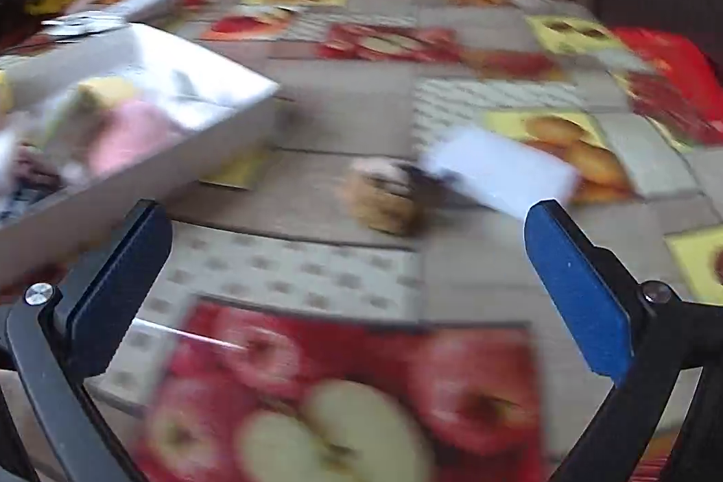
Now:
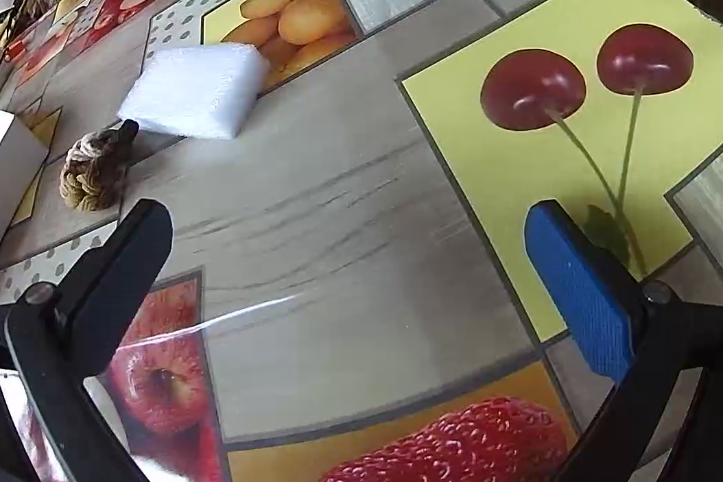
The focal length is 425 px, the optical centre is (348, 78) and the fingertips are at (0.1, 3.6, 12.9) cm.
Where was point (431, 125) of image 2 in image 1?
[685, 272]
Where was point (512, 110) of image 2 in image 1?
out of view
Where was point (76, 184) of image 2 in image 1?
[392, 202]
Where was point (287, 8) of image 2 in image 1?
[574, 147]
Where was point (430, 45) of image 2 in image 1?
[682, 223]
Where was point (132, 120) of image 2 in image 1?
[453, 175]
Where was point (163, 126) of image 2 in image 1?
[480, 194]
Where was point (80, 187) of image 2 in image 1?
[394, 207]
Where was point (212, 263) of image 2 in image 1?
[537, 319]
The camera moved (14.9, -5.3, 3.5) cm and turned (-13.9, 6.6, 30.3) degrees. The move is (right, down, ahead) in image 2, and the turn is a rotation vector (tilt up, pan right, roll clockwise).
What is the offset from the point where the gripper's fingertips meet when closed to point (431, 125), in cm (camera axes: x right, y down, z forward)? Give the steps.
Match in image 1: (685, 272)
Lens distortion: too large to triangulate
Estimated depth ≈ 14.7 cm
Right of the camera = (x - centre x) * depth / focal length = (431 - 348) * 14.7 / 425 = 2.9 cm
Down from the camera = (y - centre y) * depth / focal length = (125 - 78) * 14.7 / 425 = 1.6 cm
Offset = (right, down, depth) - fingertips = (2.9, 1.6, 14.7) - (0.1, 3.6, 12.9) = (2.8, -2.0, 1.8) cm
Would the fingertips close on that exact spot? no
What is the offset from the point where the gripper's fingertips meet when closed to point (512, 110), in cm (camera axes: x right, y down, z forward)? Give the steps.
Match in image 1: out of view, so can't triangulate
Estimated depth ≈ 13.6 cm
Right of the camera ≈ 5.6 cm
Down from the camera ≈ 1.1 cm
Offset = (right, down, depth) - fingertips = (5.6, 1.1, 13.6) - (0.1, 3.6, 12.9) = (5.5, -2.5, 0.7) cm
Would the fingertips close on that exact spot? no
